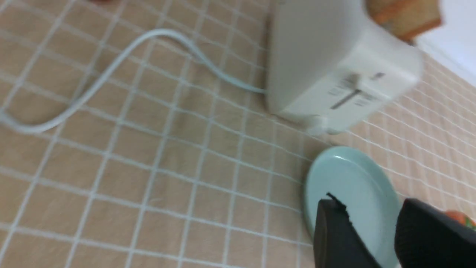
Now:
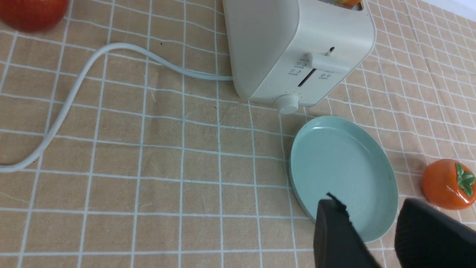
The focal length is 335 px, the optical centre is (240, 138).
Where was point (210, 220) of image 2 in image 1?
[217, 229]
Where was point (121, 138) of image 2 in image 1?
[144, 124]
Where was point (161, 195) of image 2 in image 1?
[174, 192]
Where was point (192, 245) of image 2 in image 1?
[194, 254]
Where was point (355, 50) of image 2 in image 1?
[398, 84]
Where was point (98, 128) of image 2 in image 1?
[126, 109]
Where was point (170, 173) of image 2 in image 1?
[186, 171]
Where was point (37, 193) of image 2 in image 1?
[48, 162]
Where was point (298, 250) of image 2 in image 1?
out of view
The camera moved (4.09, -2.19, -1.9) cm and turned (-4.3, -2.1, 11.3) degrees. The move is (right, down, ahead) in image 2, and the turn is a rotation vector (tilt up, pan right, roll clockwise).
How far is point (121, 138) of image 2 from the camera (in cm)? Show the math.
In image 1: (144, 124)
Lens distortion: small
Without the rotation = (144, 124) rotated by (4.3, 2.1, -11.3) degrees = (153, 117)
Parallax in x = 153 - 121 = 32 px
Pixels from centre = 153 - 240 = -87 px
Depth = (focal length * move right - pixels from centre * move ahead) / parallax = (335 * 4.09 - (-87) * (-1.9)) / 32 = (1370.15 - 165.3) / 32 = 1204.85 / 32 = 37.7 cm
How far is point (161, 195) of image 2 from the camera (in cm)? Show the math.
In image 1: (174, 192)
Lens distortion: small
Without the rotation = (174, 192) rotated by (4.3, 2.1, -11.3) degrees = (196, 177)
Parallax in x = 196 - 161 = 35 px
Pixels from centre = 196 - 240 = -44 px
Depth = (focal length * move right - pixels from centre * move ahead) / parallax = (335 * 4.09 - (-44) * (-1.9)) / 35 = (1370.15 - 83.6) / 35 = 1286.55 / 35 = 36.8 cm
